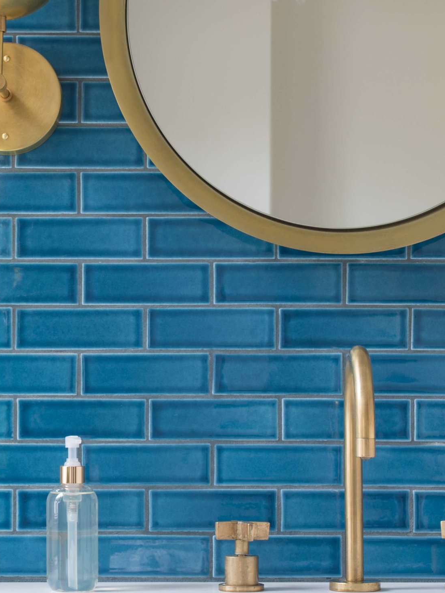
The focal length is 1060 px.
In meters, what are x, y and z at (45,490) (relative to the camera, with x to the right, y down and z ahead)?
(-0.26, 0.29, 1.54)

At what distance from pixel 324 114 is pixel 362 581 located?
67 cm

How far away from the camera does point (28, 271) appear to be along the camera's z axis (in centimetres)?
158

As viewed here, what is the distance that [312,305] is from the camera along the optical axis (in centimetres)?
160

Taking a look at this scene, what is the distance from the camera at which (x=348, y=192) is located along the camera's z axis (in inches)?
62.7

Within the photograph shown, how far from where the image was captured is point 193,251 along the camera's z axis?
1.59 meters

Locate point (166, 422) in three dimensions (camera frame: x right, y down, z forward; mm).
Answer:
(-83, 187, 1567)

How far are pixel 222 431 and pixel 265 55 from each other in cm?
56

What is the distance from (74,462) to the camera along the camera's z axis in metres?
1.41

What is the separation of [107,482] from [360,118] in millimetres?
653

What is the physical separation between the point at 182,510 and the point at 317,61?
69cm

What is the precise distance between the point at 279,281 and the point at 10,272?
1.32ft

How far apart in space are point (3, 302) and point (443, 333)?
0.66 meters

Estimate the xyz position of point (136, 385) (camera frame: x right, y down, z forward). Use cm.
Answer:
(-13, 13, 157)

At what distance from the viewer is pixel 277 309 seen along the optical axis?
1598mm

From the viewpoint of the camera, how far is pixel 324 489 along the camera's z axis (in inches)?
62.1

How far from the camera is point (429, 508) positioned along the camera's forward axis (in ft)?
5.19

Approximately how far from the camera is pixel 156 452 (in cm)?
156
